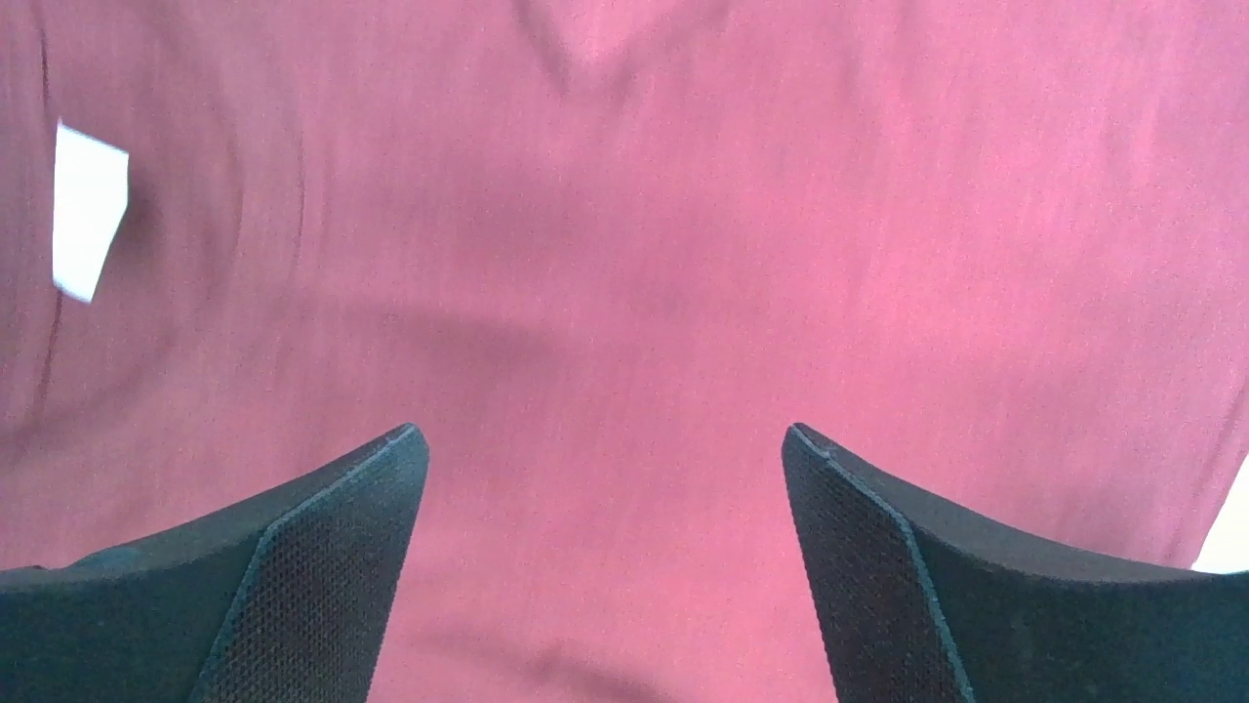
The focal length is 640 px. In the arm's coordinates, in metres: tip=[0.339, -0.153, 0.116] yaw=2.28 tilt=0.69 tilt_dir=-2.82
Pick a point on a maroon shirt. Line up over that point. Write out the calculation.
Maroon shirt: pixel (600, 232)
Going straight down, the gripper lands at: (534, 350)
Offset right in the image: about 0.026 m
Offset up in the image: about 0.044 m
Image right, in the arm's axes = (cos(yaw), sin(yaw)) = (cos(2.28), sin(2.28)) = (-0.651, 0.759)
Image up, in the arm's axes = (-sin(yaw), cos(yaw)) = (-0.759, -0.651)
Move = offset right * image right + offset up * image up = 0.026 * (-0.651, 0.759) + 0.044 * (-0.759, -0.651) = (-0.050, -0.009) m
New position = tip + move = (0.339, -0.153) + (-0.050, -0.009) = (0.289, -0.162) m
Distance to move = sqrt((-0.050)^2 + (-0.009)^2) = 0.051 m
Lined up already (within 0.02 m)? 0.051 >= 0.02, so no
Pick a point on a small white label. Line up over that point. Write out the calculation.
Small white label: pixel (89, 167)
Going straight down, the gripper lands at: (534, 350)
Offset right in the image: about -0.133 m
Offset up in the image: about 0.066 m
Image right, in the arm's axes = (cos(yaw), sin(yaw)) = (cos(2.28), sin(2.28)) = (-0.651, 0.759)
Image up, in the arm's axes = (-sin(yaw), cos(yaw)) = (-0.759, -0.651)
Move = offset right * image right + offset up * image up = -0.133 * (-0.651, 0.759) + 0.066 * (-0.759, -0.651) = (0.036, -0.144) m
New position = tip + move = (0.339, -0.153) + (0.036, -0.144) = (0.375, -0.297) m
Distance to move = sqrt(0.036^2 + (-0.144)^2) = 0.148 m
Lined up already (within 0.02 m)? 0.148 >= 0.02, so no
